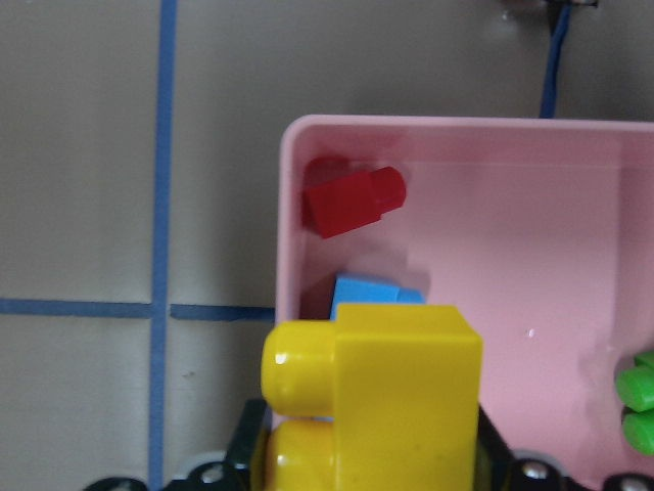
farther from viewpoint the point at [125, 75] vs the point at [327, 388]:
point at [125, 75]
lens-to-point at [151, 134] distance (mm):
300
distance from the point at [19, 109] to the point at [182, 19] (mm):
116
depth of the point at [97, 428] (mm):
319
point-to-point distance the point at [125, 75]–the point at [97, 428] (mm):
232
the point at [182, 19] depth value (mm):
295
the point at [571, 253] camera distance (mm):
316
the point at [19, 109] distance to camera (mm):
296
